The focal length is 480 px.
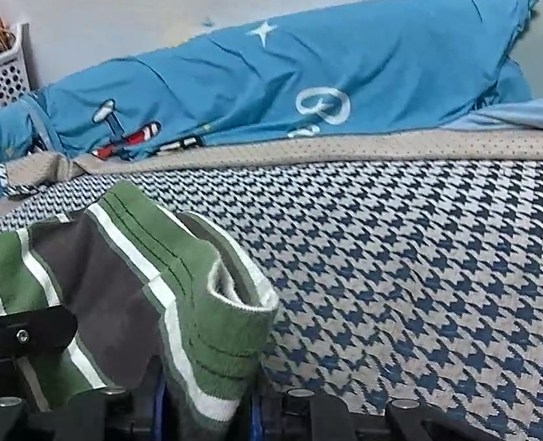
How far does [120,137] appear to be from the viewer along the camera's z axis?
0.795m

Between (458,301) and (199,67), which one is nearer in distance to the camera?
(458,301)

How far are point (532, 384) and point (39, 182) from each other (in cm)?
82.3

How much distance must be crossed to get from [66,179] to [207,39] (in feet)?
1.246

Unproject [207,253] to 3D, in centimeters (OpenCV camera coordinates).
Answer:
(-2.2, 1.1, 16.6)

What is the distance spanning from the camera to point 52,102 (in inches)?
33.77

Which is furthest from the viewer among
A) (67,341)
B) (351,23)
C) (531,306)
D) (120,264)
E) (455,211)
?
(351,23)

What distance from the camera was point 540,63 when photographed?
0.443m

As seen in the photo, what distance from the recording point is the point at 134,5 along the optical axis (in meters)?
0.780

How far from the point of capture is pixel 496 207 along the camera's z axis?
393 mm

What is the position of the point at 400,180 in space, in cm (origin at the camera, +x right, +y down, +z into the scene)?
(13.1, -4.1, 48.2)

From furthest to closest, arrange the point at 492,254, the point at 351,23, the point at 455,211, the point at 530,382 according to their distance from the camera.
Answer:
the point at 351,23, the point at 455,211, the point at 492,254, the point at 530,382

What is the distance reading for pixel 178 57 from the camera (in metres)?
0.695

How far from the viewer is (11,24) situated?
95.0 cm

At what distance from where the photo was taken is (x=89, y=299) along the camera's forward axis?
19.2 cm

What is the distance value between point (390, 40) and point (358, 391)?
0.409 metres

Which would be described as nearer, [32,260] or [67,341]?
[67,341]

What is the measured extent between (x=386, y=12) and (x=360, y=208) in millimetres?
251

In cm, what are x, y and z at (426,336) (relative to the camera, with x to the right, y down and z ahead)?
(10.4, 7.4, 30.3)

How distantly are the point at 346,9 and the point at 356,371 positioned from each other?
1.477 ft

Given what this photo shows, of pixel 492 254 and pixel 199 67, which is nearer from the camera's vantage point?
pixel 492 254

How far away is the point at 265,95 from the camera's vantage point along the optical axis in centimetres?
62.5

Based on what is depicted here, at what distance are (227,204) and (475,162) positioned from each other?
279 millimetres
